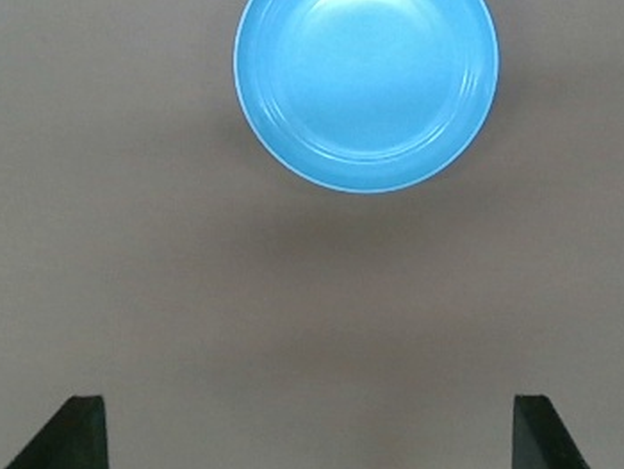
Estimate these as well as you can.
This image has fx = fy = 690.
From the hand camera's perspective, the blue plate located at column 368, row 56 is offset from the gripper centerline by 10.1 cm up.
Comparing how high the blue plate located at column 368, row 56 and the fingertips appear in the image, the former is higher.
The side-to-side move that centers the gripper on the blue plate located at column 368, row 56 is 2.0 cm to the right.
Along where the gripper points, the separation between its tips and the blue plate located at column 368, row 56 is 37.9 cm.
